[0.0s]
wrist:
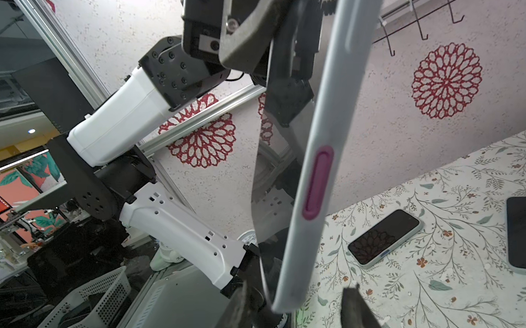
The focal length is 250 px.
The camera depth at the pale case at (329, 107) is 70 mm.
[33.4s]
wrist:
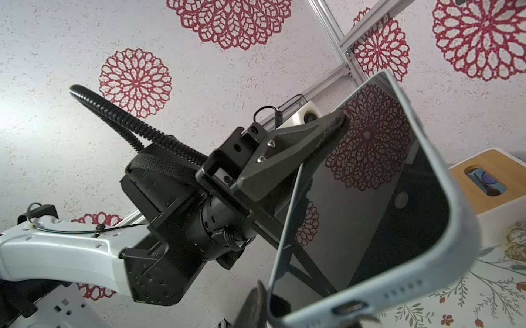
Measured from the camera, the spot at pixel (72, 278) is 323 mm away.
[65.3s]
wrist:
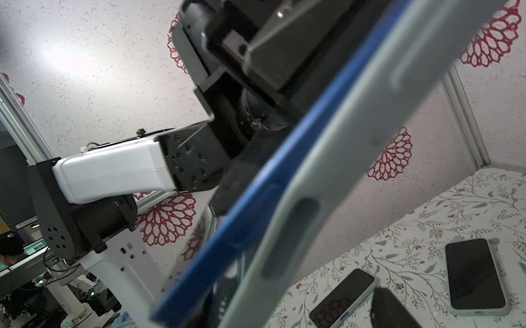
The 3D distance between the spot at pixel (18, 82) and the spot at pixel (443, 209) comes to 1098 mm.
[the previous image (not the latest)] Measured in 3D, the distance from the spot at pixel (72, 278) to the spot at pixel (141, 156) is 190 mm.
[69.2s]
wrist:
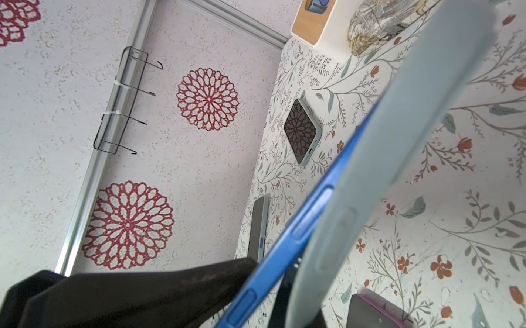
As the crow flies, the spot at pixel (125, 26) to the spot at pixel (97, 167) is 342 mm.
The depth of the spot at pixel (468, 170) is 174 mm.
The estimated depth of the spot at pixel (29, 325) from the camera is 96 mm.
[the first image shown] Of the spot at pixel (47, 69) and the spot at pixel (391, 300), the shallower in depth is the spot at pixel (391, 300).
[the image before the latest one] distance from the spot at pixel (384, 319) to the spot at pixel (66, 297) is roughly 1481 mm
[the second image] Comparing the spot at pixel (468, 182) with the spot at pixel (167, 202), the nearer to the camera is the spot at pixel (167, 202).
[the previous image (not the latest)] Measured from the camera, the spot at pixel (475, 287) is 346 mm away.
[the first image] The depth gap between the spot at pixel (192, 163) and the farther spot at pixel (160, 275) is 191 mm.
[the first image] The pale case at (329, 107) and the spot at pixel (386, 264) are 475 mm apart.
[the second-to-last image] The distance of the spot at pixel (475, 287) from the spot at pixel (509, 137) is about 428 mm.
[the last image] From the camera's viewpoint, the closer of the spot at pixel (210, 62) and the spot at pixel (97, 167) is the spot at pixel (97, 167).
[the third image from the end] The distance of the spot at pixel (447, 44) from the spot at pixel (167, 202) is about 591 mm.
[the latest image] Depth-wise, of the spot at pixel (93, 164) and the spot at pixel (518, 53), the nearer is the spot at pixel (518, 53).
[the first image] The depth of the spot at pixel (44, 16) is 644 mm.
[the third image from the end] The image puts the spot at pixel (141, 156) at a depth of 240 mm.
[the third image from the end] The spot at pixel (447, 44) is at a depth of 469 mm.
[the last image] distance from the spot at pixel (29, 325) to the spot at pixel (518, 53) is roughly 303 mm
